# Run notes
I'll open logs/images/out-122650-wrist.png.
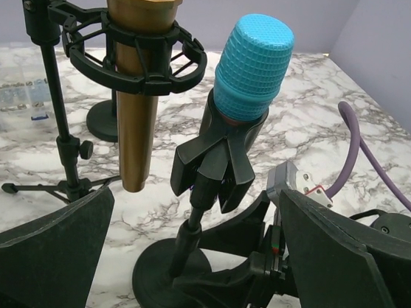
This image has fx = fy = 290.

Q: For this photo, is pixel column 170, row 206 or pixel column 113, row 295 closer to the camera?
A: pixel column 113, row 295
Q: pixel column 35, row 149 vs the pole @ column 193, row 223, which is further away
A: pixel column 35, row 149
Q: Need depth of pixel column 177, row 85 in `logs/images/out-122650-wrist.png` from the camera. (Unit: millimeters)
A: 185
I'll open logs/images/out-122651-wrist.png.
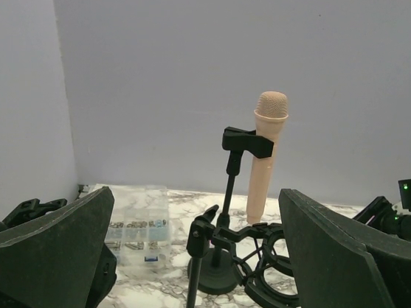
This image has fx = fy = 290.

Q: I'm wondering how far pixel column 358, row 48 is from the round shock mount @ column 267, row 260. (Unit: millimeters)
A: 624
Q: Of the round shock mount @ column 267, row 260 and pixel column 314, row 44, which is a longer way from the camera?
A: pixel column 314, row 44
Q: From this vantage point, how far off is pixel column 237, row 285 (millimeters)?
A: 569
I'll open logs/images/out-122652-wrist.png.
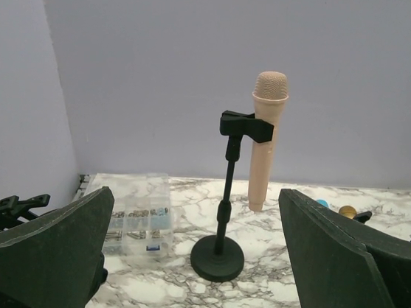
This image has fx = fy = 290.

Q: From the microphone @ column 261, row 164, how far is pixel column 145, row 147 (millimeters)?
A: 422
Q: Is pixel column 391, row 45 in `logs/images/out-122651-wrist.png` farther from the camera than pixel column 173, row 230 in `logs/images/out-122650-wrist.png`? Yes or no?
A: yes
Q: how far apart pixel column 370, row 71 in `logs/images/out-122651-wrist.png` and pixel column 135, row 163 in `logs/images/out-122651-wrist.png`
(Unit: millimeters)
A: 642
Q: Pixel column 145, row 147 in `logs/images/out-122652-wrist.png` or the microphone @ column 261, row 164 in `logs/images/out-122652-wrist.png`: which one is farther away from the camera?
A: pixel column 145, row 147 in `logs/images/out-122652-wrist.png`
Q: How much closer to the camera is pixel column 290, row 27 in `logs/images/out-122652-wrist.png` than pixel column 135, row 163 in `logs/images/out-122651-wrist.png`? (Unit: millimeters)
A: 172
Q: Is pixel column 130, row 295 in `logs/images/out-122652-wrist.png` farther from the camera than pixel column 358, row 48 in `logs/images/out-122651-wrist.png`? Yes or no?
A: no
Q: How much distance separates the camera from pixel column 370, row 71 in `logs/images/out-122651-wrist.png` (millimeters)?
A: 687
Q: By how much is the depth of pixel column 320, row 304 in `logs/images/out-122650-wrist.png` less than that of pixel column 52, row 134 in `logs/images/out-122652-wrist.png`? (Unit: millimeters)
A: 568
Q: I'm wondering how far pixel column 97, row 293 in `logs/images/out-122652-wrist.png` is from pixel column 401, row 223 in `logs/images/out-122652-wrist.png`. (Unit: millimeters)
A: 731
